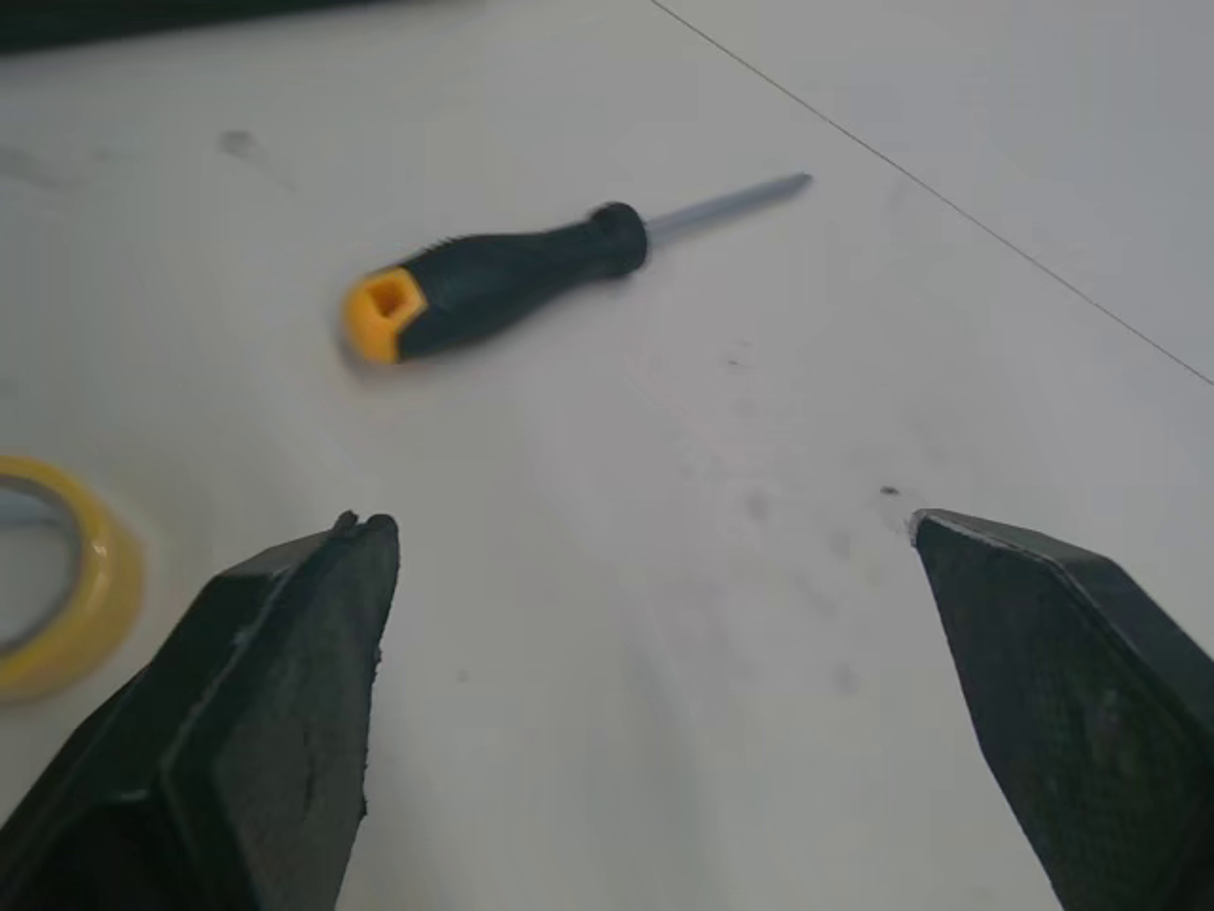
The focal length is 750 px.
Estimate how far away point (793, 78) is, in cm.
25.9
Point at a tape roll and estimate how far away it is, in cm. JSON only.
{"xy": [61, 631], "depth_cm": 14.2}
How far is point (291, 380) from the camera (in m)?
0.179
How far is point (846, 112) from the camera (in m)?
0.259
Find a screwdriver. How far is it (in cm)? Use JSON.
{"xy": [458, 293], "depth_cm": 18.6}
